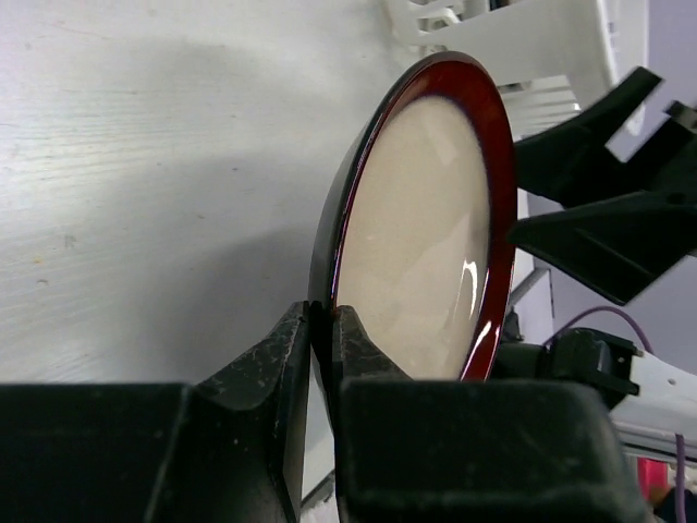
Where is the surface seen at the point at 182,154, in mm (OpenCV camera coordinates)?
(-83, -59, 224)

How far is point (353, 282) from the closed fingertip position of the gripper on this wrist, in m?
0.022

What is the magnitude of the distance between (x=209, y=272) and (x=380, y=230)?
109 mm

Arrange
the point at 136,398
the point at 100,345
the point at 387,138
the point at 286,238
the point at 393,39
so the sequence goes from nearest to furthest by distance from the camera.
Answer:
the point at 136,398 → the point at 387,138 → the point at 100,345 → the point at 286,238 → the point at 393,39

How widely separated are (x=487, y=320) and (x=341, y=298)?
153mm

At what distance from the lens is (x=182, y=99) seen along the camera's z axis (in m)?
0.223

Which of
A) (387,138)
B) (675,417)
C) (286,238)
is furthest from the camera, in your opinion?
(675,417)

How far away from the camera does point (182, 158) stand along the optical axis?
224 millimetres

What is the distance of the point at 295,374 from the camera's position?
0.284 ft

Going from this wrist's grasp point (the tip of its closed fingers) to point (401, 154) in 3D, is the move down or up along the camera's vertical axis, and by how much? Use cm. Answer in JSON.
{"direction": "up", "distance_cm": 6.4}

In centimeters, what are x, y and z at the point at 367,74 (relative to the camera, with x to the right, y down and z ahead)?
(2.2, -15.7, 35.0)

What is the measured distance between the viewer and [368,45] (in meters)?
0.351

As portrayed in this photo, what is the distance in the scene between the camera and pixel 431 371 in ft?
0.763

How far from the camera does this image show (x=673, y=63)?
570mm

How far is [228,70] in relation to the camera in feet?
0.805

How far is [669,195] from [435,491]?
24.9cm

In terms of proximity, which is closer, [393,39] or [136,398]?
[136,398]

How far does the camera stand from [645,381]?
0.431 meters

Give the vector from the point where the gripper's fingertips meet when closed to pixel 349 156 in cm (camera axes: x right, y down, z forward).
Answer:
(0.8, -5.3, -0.9)

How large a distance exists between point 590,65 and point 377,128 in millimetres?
266

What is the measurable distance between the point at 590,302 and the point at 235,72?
0.706 metres

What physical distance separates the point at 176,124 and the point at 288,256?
0.104 meters

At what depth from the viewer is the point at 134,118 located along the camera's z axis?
204mm

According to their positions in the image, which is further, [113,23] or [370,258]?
[113,23]

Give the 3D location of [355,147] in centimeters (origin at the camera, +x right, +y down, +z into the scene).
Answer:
(0.5, -3.8, 13.7)

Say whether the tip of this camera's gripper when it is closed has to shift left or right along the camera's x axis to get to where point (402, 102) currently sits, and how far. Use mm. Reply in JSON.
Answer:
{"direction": "right", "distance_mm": 30}
